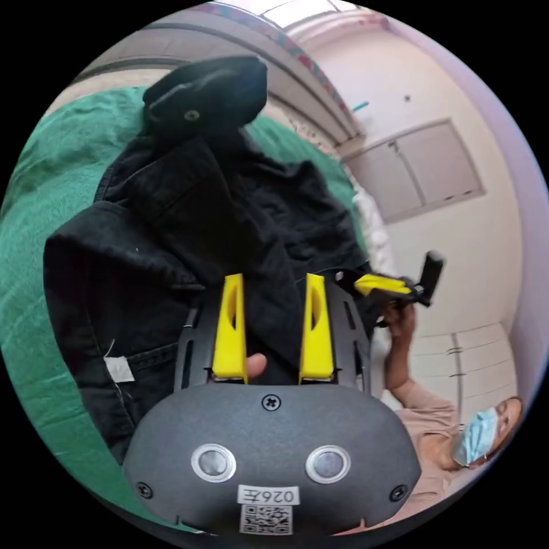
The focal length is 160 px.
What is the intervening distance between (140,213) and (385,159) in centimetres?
293.2

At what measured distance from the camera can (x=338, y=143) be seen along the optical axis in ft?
6.29

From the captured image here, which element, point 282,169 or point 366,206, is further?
point 366,206

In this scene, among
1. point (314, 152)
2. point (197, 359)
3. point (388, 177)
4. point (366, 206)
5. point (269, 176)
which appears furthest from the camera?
point (388, 177)

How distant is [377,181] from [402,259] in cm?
131.6

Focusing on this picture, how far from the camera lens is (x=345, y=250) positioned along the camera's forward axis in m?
0.42

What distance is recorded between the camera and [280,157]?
355 millimetres

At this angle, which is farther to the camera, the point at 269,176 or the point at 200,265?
the point at 269,176

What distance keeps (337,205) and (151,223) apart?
0.44 metres

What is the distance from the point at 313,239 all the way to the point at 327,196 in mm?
154

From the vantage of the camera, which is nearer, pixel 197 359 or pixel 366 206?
pixel 197 359

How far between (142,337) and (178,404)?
0.377 feet

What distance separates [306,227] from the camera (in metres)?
0.33

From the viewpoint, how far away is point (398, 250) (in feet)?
7.14

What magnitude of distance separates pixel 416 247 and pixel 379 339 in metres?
2.40

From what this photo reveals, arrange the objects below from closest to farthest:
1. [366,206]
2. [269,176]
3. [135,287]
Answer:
[135,287], [269,176], [366,206]

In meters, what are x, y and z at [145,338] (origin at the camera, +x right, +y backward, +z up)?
(-0.124, -0.115, -0.054)

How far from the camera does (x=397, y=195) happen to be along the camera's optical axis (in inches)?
72.22

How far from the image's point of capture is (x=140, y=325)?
11.5 cm

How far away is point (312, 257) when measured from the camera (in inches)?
12.96

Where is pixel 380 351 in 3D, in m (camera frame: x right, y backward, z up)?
(0.398, -0.509, -0.275)

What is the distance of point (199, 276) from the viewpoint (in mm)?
169

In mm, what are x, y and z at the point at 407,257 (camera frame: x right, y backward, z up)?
(2133, -2111, 383)
